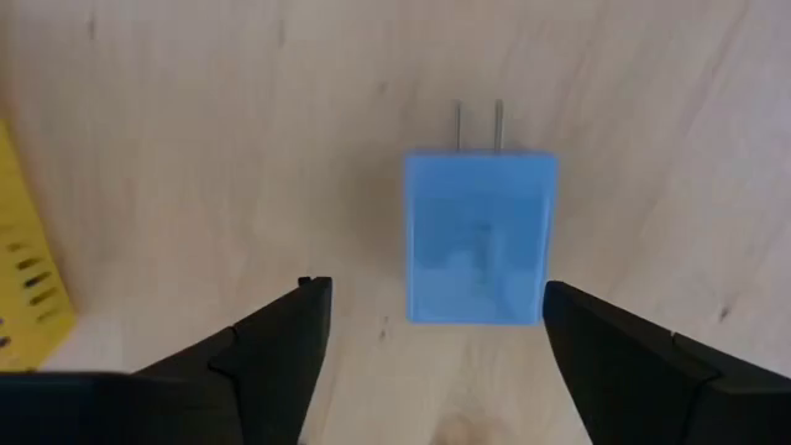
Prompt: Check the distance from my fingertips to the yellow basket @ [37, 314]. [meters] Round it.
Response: 0.15 m in a straight line.

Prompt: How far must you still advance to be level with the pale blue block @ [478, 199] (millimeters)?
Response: Approx. 19 mm.

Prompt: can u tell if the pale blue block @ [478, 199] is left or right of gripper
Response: Looks like right.

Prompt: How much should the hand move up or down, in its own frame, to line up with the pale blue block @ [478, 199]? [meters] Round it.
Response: Shift 0.02 m up.

